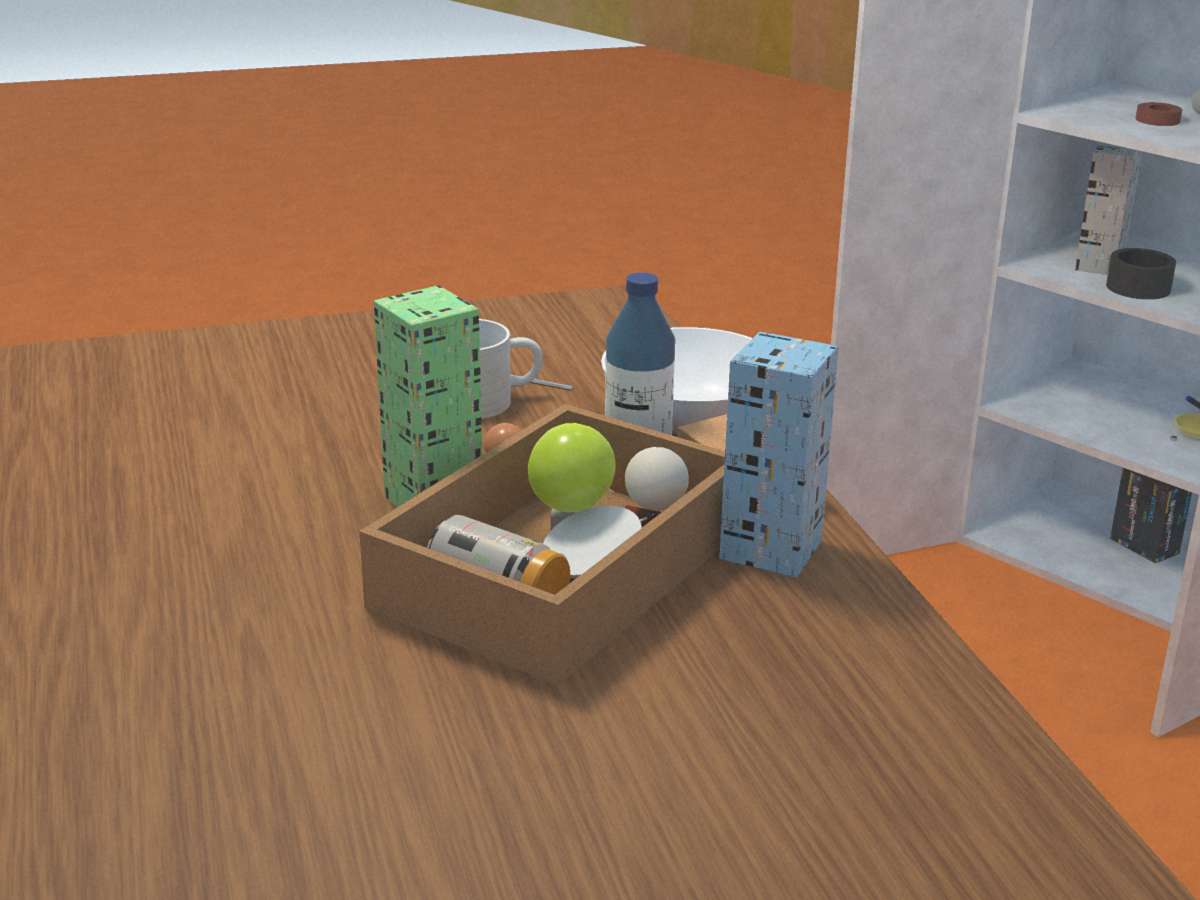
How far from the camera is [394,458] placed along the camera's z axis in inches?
58.74

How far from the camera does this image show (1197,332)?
2336 mm

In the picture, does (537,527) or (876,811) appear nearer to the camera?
(876,811)

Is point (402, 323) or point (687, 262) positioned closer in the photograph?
point (402, 323)

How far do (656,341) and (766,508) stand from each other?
0.685ft

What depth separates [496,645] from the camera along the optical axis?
1285mm

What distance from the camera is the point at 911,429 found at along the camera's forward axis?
262.7 centimetres

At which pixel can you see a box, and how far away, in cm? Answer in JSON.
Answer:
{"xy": [427, 388], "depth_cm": 142.7}

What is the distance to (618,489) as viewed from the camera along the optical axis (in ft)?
5.050

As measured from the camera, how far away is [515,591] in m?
1.249

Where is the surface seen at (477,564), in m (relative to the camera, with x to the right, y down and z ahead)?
(-0.102, 0.095, 1.328)

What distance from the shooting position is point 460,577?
1278 millimetres

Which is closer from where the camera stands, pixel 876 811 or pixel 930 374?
pixel 876 811

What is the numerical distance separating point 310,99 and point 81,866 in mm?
4558

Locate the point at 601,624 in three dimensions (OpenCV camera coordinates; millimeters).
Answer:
(1, 141, 1298)

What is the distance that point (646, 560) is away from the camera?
4.383 feet

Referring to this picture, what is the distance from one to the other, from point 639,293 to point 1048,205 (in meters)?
1.322

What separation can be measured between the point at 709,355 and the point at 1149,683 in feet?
3.490
